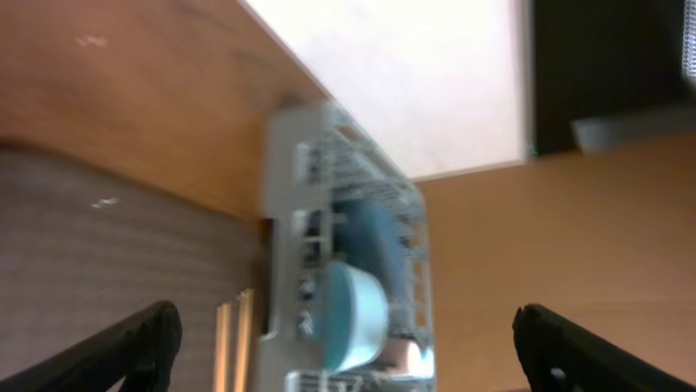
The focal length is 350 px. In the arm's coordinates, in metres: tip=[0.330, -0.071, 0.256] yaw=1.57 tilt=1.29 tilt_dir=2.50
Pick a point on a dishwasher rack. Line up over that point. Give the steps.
Dishwasher rack: pixel (330, 167)
Where the gripper would land: left of the image
Gap right in the image ≈ 0.267 m
Gap up in the image ≈ 0.216 m
Image right, in the arm's axes = (cos(yaw), sin(yaw)) = (cos(1.57), sin(1.57)) = (0.001, 1.000)
Image up, in the arm's axes = (-sin(yaw), cos(yaw)) = (-1.000, 0.001)
Move = gap right × image right + gap up × image up = 0.267 × (0.001, 1.000) + 0.216 × (-1.000, 0.001) = (-0.216, 0.267) m
New position = tip + move = (0.330, -0.071) + (-0.216, 0.267) = (0.114, 0.196) m
Length of the move = √((-0.216)² + 0.267²) = 0.343 m
Lined up already (within 0.02 m)? 0.343 ≥ 0.02, so no
